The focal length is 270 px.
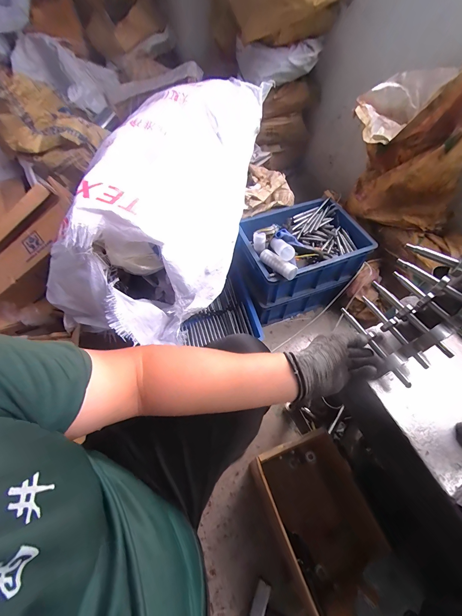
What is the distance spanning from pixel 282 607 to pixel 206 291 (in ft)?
2.535

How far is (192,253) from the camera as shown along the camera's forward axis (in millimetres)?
708

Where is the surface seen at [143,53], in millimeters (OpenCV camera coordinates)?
(-462, -1343, 1406)

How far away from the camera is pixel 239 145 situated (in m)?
0.898

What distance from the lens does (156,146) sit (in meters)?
0.723

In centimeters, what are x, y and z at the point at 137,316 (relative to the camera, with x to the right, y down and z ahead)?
(-23.8, 2.2, 67.5)

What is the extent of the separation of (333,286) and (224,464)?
0.762m

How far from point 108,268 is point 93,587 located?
569 mm

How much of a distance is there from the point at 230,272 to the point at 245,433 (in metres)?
0.644

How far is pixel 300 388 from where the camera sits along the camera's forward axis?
37.3 centimetres

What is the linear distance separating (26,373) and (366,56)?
5.169 feet

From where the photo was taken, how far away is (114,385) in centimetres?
33.2

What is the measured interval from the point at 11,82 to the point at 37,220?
0.521 metres

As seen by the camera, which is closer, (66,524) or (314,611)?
(66,524)

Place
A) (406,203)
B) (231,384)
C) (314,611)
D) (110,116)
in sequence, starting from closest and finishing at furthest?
(231,384), (314,611), (406,203), (110,116)

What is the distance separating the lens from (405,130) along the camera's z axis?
0.808 meters

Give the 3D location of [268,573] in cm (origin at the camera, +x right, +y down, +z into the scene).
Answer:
(9.1, 63.9, 64.1)

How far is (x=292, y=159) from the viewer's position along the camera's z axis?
5.219 ft

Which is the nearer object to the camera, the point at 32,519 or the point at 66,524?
the point at 32,519

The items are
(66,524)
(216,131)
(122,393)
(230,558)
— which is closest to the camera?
(66,524)

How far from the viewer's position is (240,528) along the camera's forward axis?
70.5 cm

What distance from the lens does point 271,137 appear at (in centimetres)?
145.9

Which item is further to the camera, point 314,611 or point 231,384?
point 314,611
